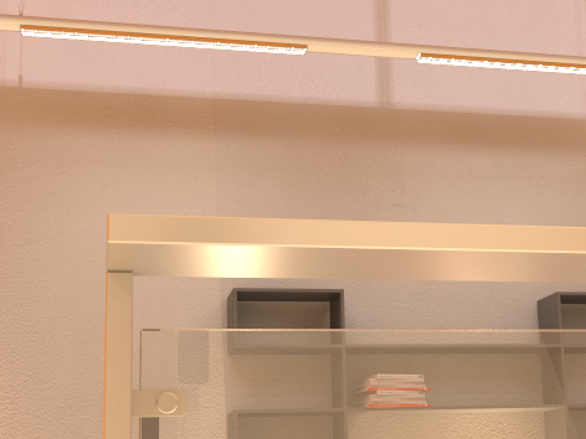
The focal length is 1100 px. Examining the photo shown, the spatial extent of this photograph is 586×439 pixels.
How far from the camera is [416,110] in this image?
5.42 meters

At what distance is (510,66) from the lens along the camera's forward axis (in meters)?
4.92

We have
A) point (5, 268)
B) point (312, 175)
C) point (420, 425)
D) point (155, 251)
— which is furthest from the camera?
point (312, 175)

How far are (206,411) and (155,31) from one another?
349cm

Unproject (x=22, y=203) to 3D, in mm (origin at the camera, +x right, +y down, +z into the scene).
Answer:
(-1180, -64, 4995)

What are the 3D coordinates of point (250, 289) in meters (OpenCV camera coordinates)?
(-0.18, 0.31, 4.81)

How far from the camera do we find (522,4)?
5.67 metres

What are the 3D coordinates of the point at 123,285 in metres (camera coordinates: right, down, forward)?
(-0.19, 0.07, 1.25)

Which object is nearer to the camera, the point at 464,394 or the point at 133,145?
the point at 464,394

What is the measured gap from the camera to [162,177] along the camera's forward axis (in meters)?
5.13

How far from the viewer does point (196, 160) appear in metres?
5.17

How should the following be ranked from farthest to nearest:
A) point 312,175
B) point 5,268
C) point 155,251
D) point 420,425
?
point 312,175 → point 5,268 → point 420,425 → point 155,251

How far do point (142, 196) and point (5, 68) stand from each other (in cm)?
83

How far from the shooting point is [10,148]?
505 cm

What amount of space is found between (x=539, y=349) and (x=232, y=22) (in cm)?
421

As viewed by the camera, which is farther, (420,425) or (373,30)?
(373,30)

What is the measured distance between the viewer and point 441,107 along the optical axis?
5449mm

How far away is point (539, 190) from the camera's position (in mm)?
5434

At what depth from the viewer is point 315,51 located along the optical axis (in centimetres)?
477

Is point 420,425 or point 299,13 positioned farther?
point 299,13

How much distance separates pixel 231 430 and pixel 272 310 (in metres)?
3.80

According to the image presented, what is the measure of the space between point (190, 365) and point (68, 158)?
393 centimetres

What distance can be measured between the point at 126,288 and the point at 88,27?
11.3ft
